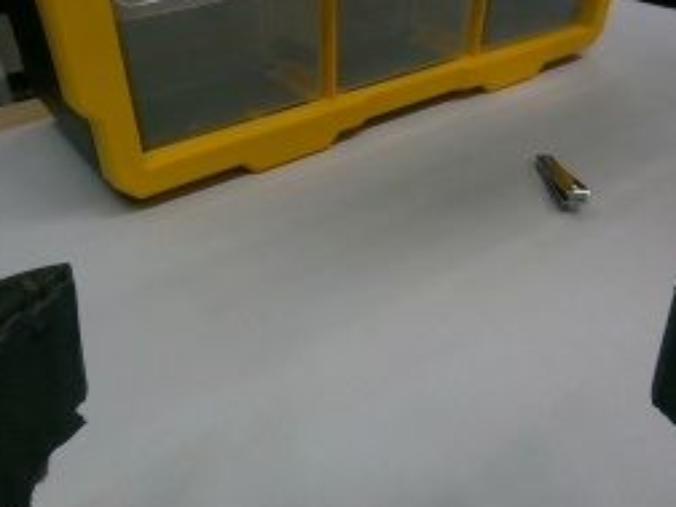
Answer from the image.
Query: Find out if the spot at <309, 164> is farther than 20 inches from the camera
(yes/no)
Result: no
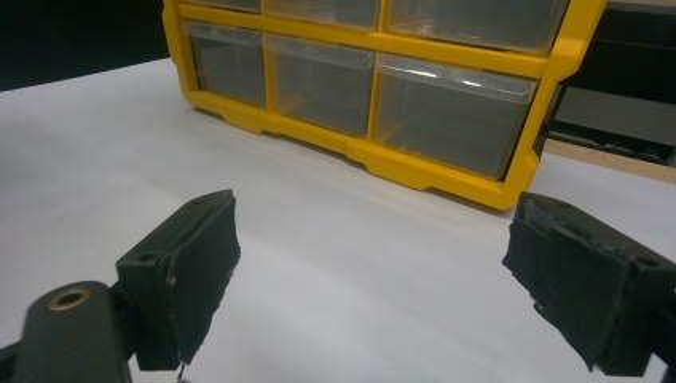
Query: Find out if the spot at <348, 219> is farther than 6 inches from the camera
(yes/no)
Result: yes
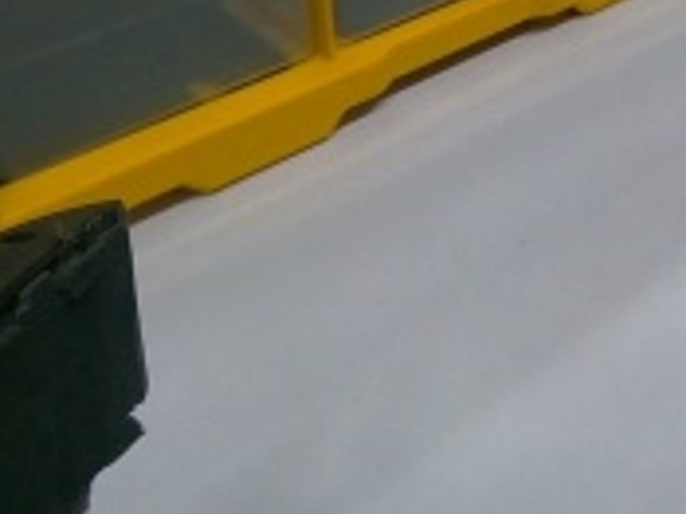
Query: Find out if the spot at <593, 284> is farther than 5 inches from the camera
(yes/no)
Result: yes
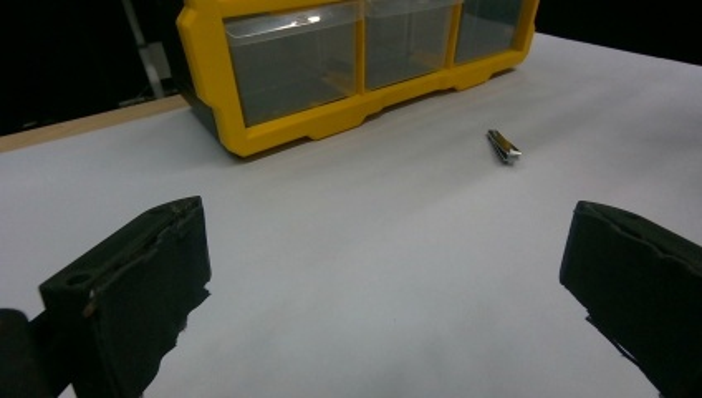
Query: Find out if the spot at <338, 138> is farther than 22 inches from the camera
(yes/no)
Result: no
